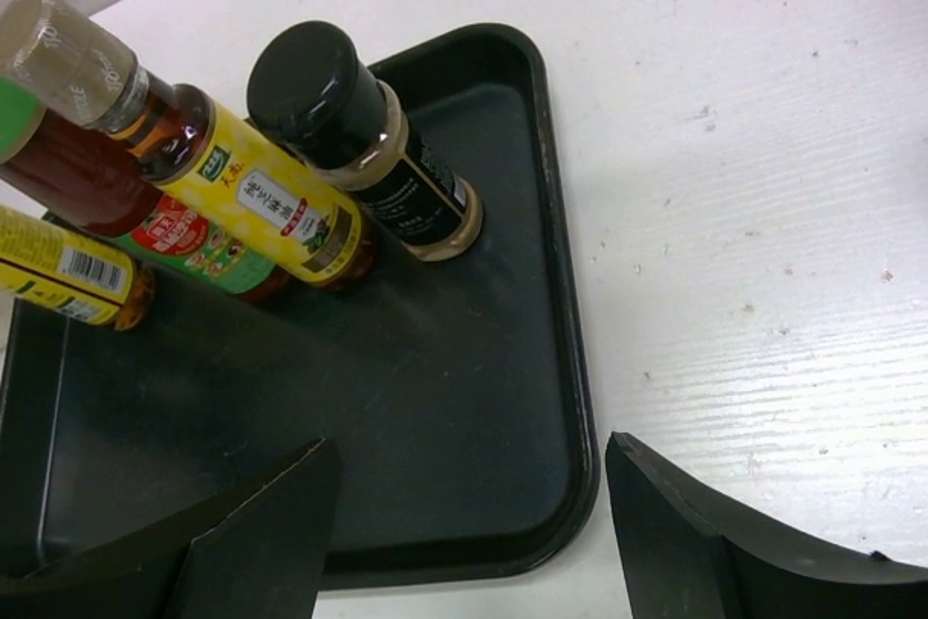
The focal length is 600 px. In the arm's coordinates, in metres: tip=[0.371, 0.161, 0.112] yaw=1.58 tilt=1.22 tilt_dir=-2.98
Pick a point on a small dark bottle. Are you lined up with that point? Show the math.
Small dark bottle: pixel (317, 100)
Going straight down, the gripper lands at: (571, 489)
Gap right in the image ≈ -0.042 m
Gap up in the image ≈ 0.107 m
Image right, in the arm's axes = (cos(yaw), sin(yaw)) = (cos(1.58), sin(1.58)) = (-0.009, 1.000)
Image up, in the arm's axes = (-sin(yaw), cos(yaw)) = (-1.000, -0.009)
Move = gap right × image right + gap up × image up = -0.042 × (-0.009, 1.000) + 0.107 × (-1.000, -0.009) = (-0.107, -0.043) m
New position = tip + move = (0.371, 0.161) + (-0.107, -0.043) = (0.264, 0.118) m
Length of the move = √((-0.107)² + (-0.043)²) = 0.115 m
Lined up (within 0.02 m)? 0.115 ≥ 0.02, so no
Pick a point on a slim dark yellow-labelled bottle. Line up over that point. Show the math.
Slim dark yellow-labelled bottle: pixel (55, 268)
Going straight down, the gripper lands at: (571, 489)
Gap right in the image ≈ -0.243 m
Gap up in the image ≈ 0.118 m
Image right, in the arm's axes = (cos(yaw), sin(yaw)) = (cos(1.58), sin(1.58)) = (-0.009, 1.000)
Image up, in the arm's axes = (-sin(yaw), cos(yaw)) = (-1.000, -0.009)
Move = gap right × image right + gap up × image up = -0.243 × (-0.009, 1.000) + 0.118 × (-1.000, -0.009) = (-0.116, -0.244) m
New position = tip + move = (0.371, 0.161) + (-0.116, -0.244) = (0.255, -0.083) m
Length of the move = √((-0.116)² + (-0.244)²) = 0.270 m
Already lined up (within 0.02 m)? 0.270 ≥ 0.02, so no
